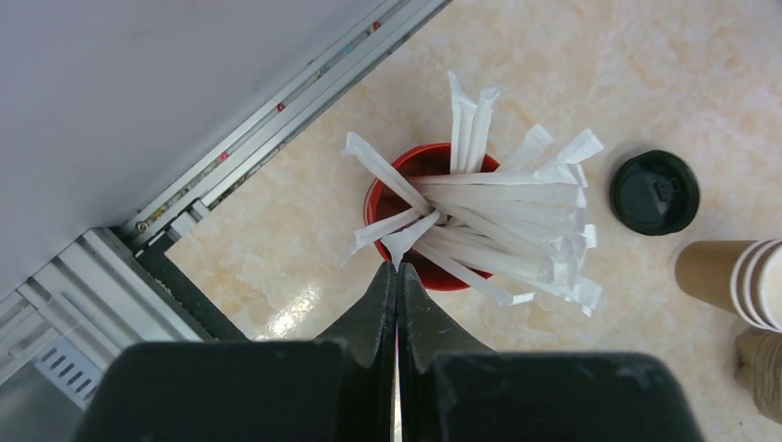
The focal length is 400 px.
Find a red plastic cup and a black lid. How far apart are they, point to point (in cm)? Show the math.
Red plastic cup: at (424, 160), depth ≈ 30.5 cm
Black lid: at (656, 193), depth ≈ 43.7 cm
Gap across the image ≈ 26.6 cm
Depth gap = 43.7 − 30.5 = 13.2 cm
Distance = √(gap across the image² + depth gap²) = √(26.6² + 13.2²) = 29.7 cm
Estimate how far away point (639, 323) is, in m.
0.463
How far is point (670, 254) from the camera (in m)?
0.463
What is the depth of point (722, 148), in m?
0.465
